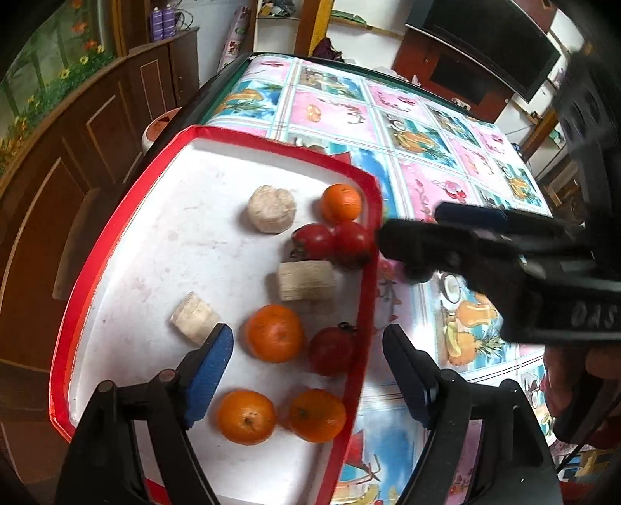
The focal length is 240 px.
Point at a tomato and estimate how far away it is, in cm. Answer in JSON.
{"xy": [331, 350], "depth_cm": 13.6}
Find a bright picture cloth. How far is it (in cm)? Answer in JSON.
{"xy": [427, 128], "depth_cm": 35.7}
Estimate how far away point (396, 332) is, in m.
0.10
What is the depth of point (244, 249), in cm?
17.9
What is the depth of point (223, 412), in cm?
10.8
